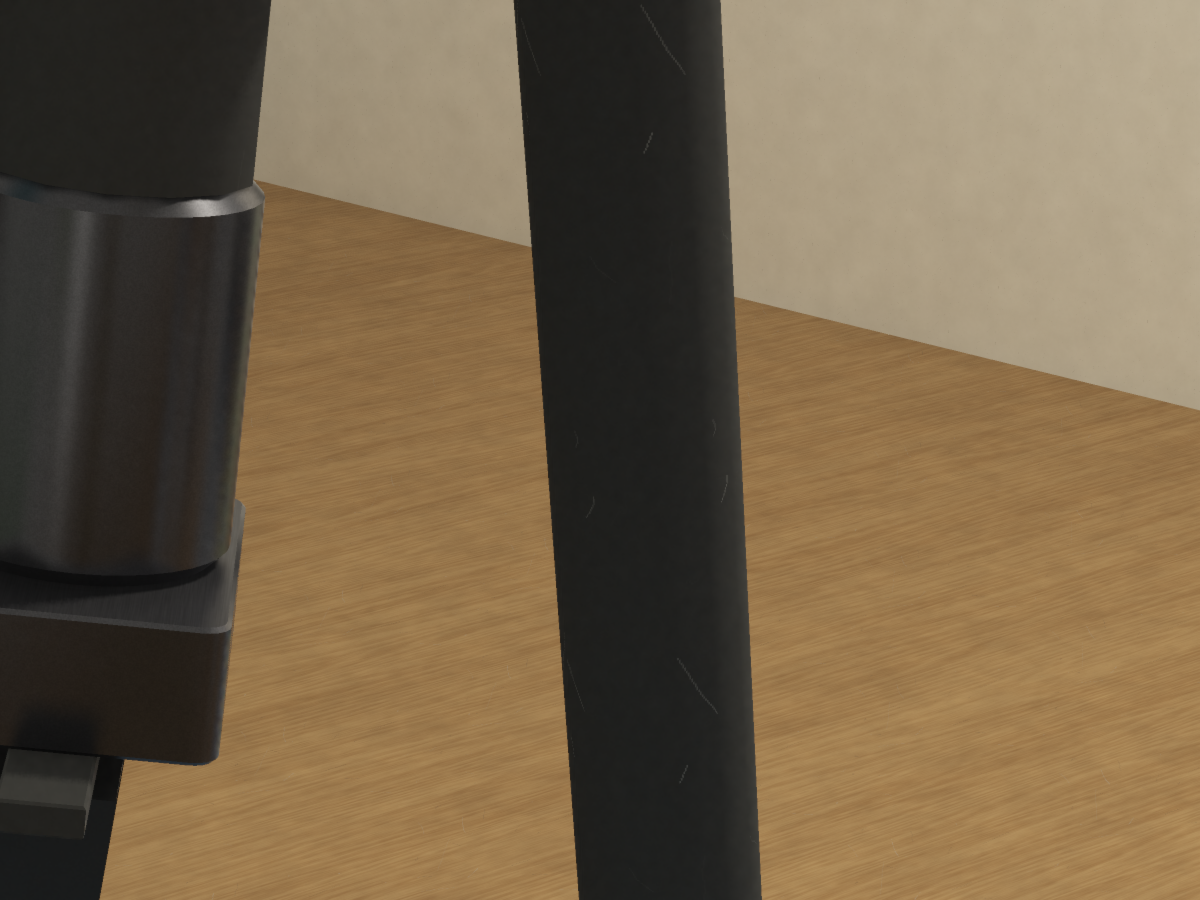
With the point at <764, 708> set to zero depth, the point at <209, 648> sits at -3.05 m.
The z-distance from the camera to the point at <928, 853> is 3.41 m.
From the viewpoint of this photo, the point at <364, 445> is 4.46 m away.
